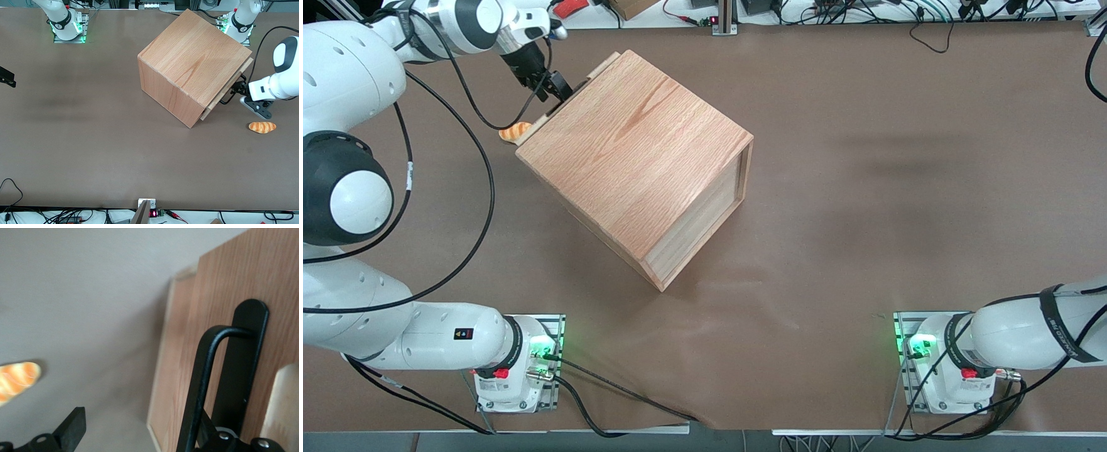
Q: What's the camera depth reading for point (33, 358)?
A: 0.308 m.
Q: How far is point (136, 353) beyond point (220, 320) as seen from the camera?
A: 0.190 m.
Q: In this picture, how far from the camera is point (176, 432)?
A: 0.220 m.
Q: What's the range from the camera to the thin black loop handle at (206, 378)?
A: 0.112 m.
Q: Is the separation between point (95, 394) and the camera under 0.1 m? Yes or no?
A: No.
Q: How far away does point (126, 341) sit from the point where this was shot?
A: 0.345 m.
Q: Give me the depth of point (283, 431).
A: 0.110 m.
